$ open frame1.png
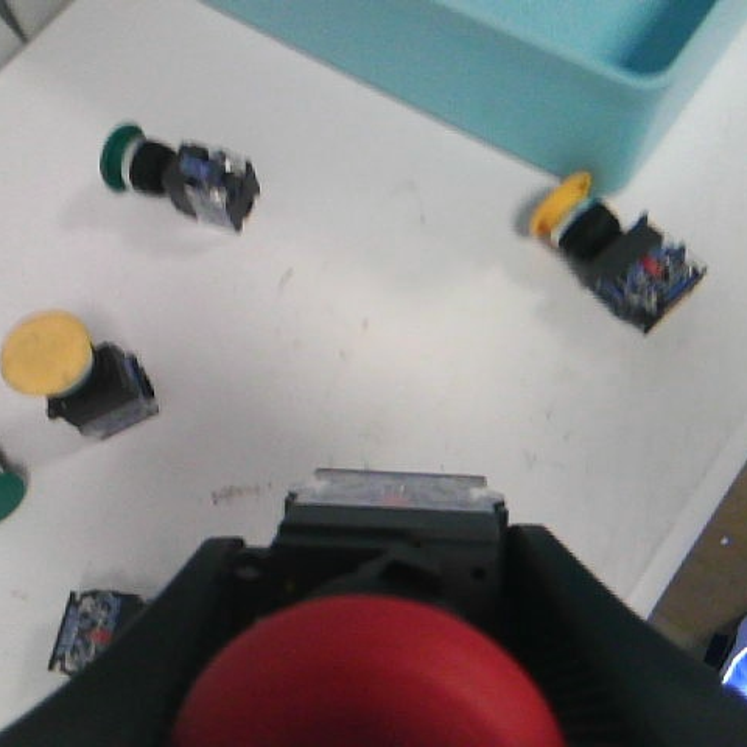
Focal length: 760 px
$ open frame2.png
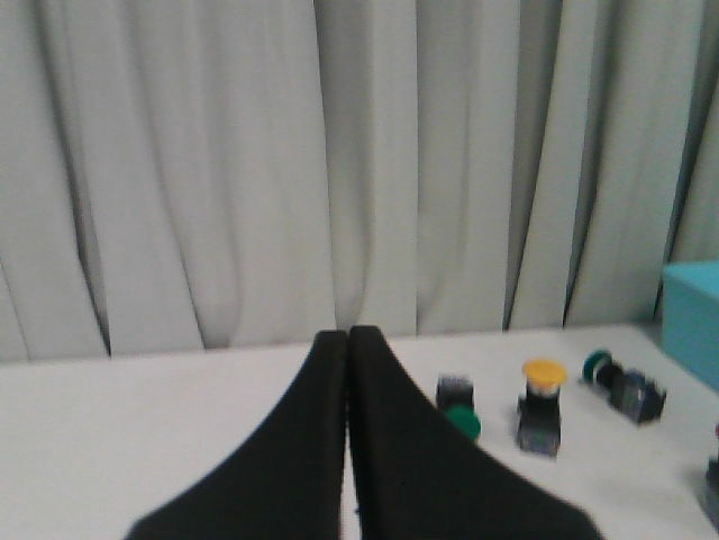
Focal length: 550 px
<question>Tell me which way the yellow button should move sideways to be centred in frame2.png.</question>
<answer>Left</answer>
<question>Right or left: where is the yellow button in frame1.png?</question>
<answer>Left</answer>
